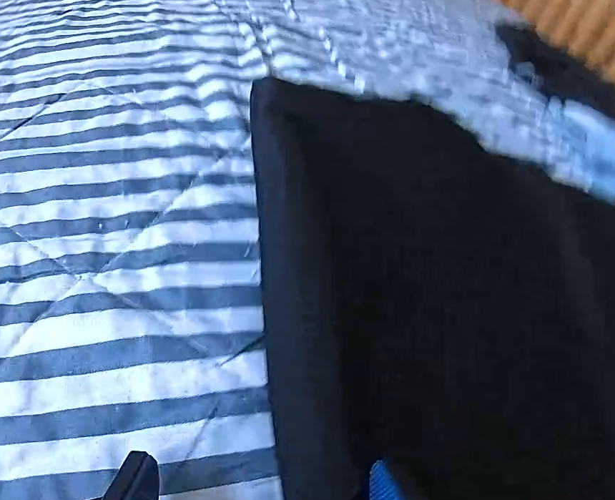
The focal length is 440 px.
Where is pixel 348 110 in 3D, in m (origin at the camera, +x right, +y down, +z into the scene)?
(0.023, -0.077, 0.237)

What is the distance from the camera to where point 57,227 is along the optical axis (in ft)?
0.543

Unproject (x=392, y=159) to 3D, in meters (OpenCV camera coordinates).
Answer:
(0.043, -0.046, 0.219)

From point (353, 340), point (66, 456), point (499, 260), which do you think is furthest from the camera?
point (499, 260)

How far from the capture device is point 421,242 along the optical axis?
18.8 cm

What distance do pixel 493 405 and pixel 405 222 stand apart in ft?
0.278

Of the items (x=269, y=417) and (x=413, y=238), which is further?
(x=413, y=238)

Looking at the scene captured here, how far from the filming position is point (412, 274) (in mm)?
175

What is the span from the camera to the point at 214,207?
0.193 meters

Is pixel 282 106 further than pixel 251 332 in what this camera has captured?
Yes

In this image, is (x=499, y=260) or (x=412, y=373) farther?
(x=499, y=260)

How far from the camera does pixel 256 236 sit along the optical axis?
18.8 cm

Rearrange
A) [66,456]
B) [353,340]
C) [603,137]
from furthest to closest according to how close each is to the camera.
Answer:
[603,137], [353,340], [66,456]

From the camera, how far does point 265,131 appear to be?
0.202m

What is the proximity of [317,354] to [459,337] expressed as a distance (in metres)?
0.063

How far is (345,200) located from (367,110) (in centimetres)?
8.4

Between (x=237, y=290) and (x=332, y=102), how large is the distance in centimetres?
12.8

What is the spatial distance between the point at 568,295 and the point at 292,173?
154mm

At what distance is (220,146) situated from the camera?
0.222 meters

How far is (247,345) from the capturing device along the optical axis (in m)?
0.153

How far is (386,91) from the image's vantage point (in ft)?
1.048

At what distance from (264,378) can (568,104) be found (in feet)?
1.598

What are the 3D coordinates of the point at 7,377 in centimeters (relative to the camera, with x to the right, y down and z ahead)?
(-9.9, 3.8, 11.8)
